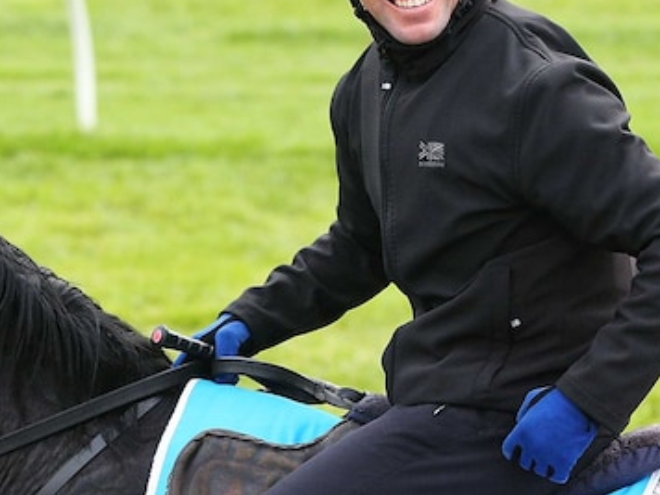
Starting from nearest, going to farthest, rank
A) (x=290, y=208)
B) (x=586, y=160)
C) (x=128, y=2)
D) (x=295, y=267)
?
(x=586, y=160) → (x=295, y=267) → (x=290, y=208) → (x=128, y=2)

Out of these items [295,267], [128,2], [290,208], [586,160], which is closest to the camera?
[586,160]

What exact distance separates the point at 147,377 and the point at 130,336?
0.61ft

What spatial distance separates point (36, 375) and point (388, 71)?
981 mm

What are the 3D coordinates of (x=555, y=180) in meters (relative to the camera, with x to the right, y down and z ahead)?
(0.38, -0.11, 6.42)

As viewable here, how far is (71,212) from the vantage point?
18145 mm

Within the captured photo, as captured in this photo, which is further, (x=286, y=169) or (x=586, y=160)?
(x=286, y=169)

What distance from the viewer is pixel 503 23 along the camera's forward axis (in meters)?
6.77

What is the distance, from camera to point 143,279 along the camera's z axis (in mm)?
16452

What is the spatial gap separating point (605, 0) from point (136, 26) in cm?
333

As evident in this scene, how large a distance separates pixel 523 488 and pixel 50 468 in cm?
114

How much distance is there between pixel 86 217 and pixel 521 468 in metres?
11.5

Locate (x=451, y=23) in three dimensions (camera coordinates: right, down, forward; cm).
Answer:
(22, -40, 679)

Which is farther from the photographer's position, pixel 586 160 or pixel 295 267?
pixel 295 267

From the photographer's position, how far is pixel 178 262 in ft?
55.2

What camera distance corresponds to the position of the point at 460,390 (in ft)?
21.7

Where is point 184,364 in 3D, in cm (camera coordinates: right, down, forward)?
(-29, 23, 753)

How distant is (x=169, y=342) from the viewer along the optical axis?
25.2ft

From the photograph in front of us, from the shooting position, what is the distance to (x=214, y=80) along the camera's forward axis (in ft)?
75.4

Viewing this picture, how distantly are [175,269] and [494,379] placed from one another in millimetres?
10059

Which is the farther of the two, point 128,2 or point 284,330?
point 128,2

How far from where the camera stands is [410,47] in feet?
22.4

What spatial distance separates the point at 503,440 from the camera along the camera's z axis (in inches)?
258
